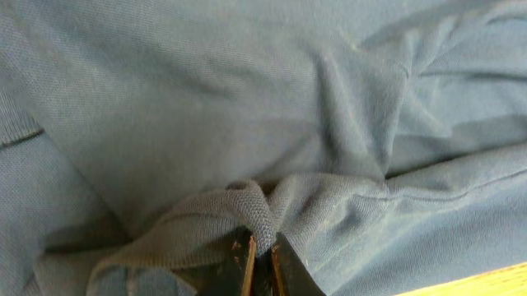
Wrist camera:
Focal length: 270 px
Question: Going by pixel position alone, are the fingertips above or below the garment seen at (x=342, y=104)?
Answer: Below.

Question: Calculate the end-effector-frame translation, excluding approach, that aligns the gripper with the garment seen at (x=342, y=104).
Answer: Right 4.9 cm and up 2.4 cm.

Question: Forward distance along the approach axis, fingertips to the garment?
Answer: About 8.9 cm.

